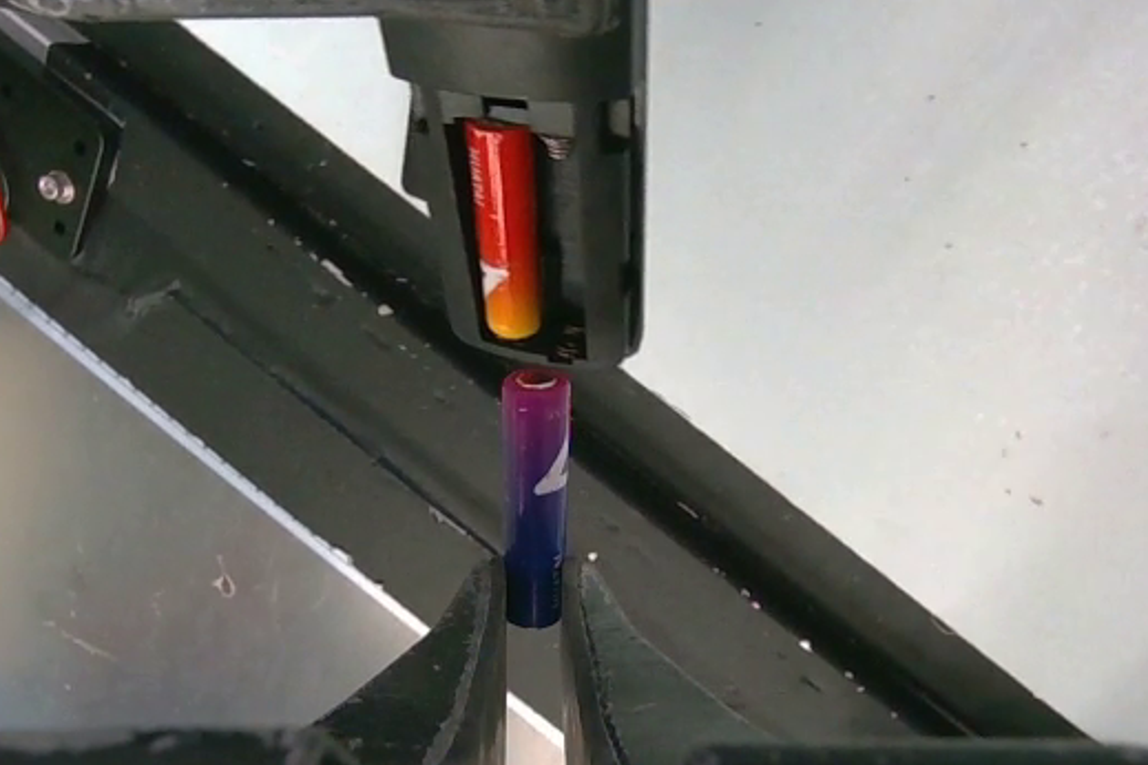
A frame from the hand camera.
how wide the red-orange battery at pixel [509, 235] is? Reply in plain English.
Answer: My estimate is 1.1 centimeters.
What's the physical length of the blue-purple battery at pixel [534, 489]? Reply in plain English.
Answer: I'd put the blue-purple battery at pixel [534, 489] at 4.3 centimeters.
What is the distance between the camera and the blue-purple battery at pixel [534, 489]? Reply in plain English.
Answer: Approximately 13.4 centimeters.
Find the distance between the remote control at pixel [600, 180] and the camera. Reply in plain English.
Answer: 13.3 centimeters from the camera.
